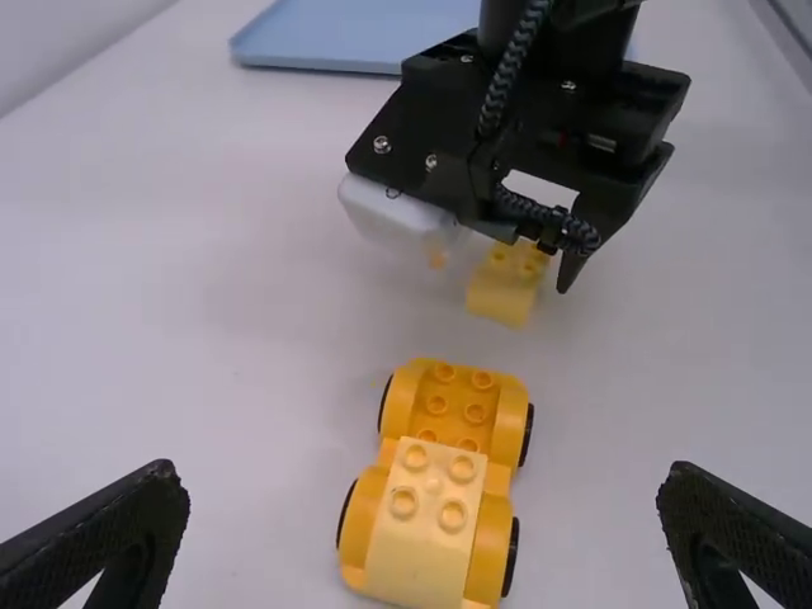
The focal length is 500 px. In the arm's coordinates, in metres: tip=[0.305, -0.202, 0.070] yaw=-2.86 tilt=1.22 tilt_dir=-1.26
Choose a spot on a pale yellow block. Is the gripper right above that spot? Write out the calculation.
Pale yellow block: pixel (421, 547)
Where the gripper would land: (437, 593)
Offset right in the picture ≈ -0.004 m
Offset up in the picture ≈ 0.012 m
Picture right, in the arm's axes = (cos(yaw), sin(yaw)) = (cos(-2.86), sin(-2.86)) = (-0.961, -0.278)
Picture up, in the arm's axes = (-sin(yaw), cos(yaw)) = (0.278, -0.961)
Move = offset right × picture right + offset up × picture up = -0.004 × (-0.961, -0.278) + 0.012 × (0.278, -0.961) = (0.007, -0.010) m
New position = tip + move = (0.305, -0.202) + (0.007, -0.010) = (0.312, -0.212) m
Distance to move = √(0.007² + (-0.010)²) = 0.012 m
Lined up (within 0.02 m)? 0.012 < 0.02, so yes
